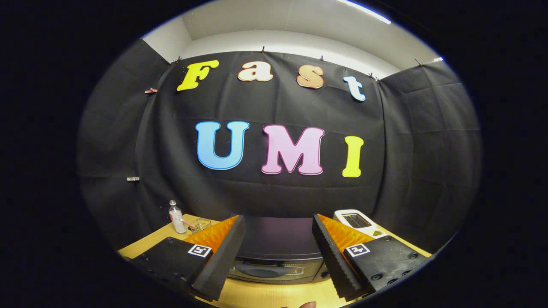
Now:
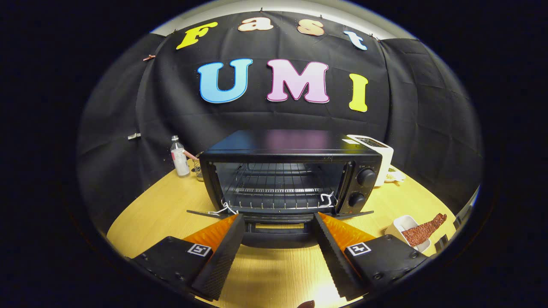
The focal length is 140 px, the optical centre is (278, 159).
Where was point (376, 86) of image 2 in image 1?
[371, 145]
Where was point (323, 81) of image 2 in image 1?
[317, 150]
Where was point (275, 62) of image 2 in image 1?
[271, 129]
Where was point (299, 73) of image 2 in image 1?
[295, 143]
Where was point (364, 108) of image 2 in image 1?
[357, 174]
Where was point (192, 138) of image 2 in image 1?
[188, 198]
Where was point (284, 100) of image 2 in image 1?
[278, 173]
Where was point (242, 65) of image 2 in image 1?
[239, 130]
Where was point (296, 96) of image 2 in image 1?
[290, 169]
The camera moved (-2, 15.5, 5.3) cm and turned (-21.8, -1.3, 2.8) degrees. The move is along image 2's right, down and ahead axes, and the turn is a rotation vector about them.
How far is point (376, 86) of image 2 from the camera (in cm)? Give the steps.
Same point in image 1: (371, 145)
Lens distortion: too large to triangulate
Estimated depth ≈ 70.9 cm
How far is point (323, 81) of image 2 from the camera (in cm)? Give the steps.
Same point in image 1: (317, 150)
Lens distortion: too large to triangulate
Estimated depth ≈ 68.2 cm
